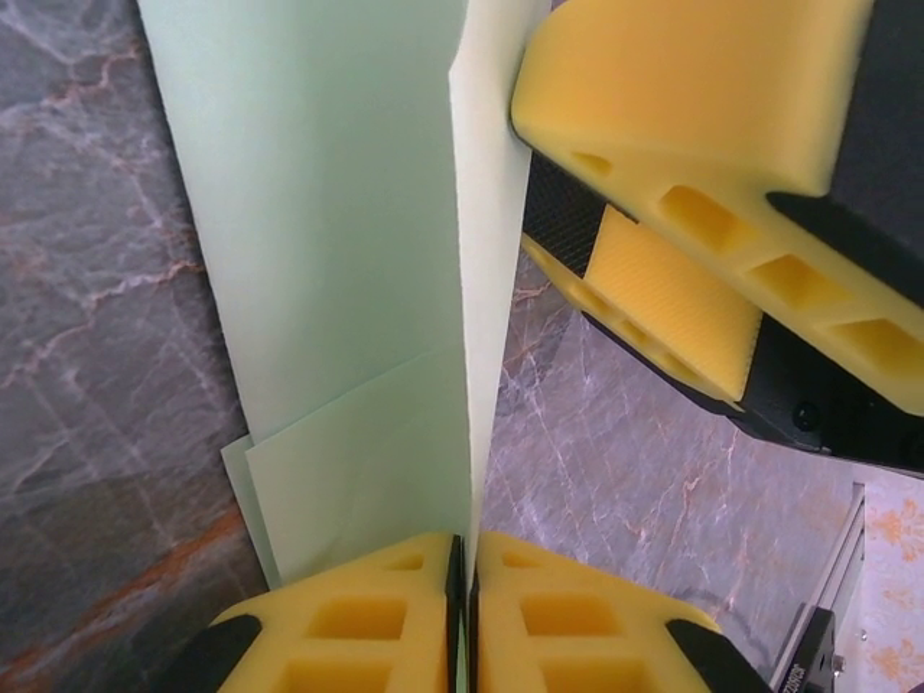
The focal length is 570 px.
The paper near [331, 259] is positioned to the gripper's left.
